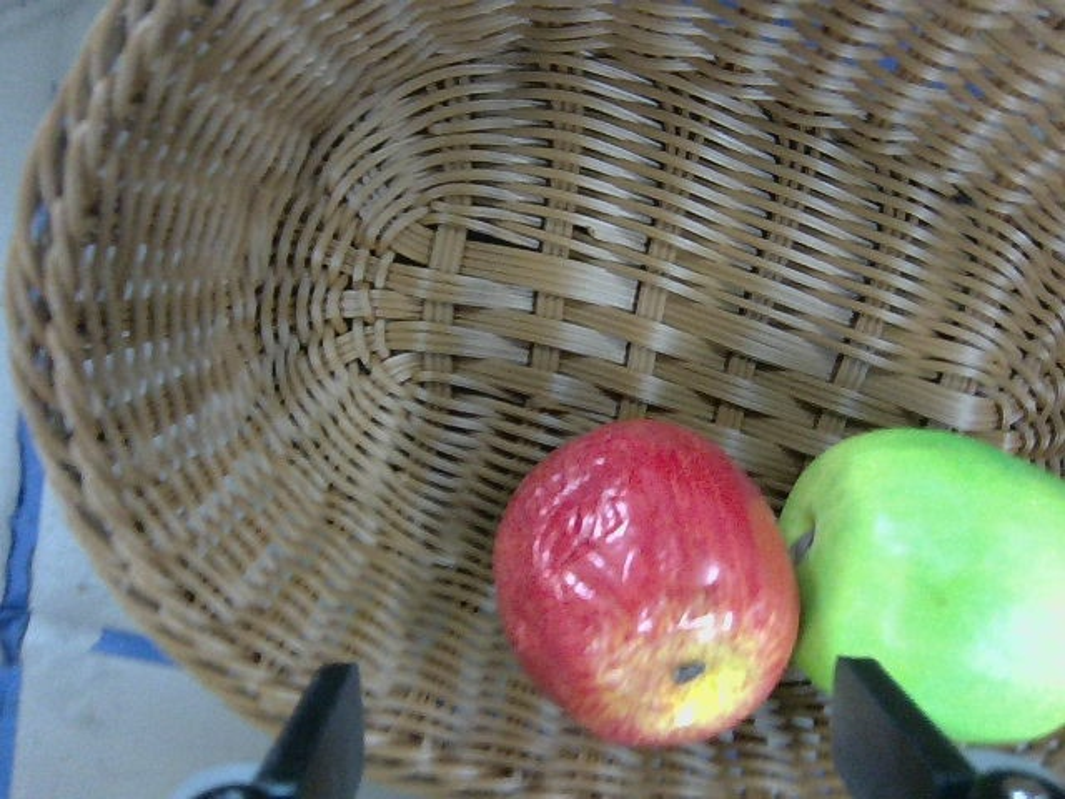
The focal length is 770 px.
How much is the width of the apple at (671, 620) (cm)? Digits only.
7.3
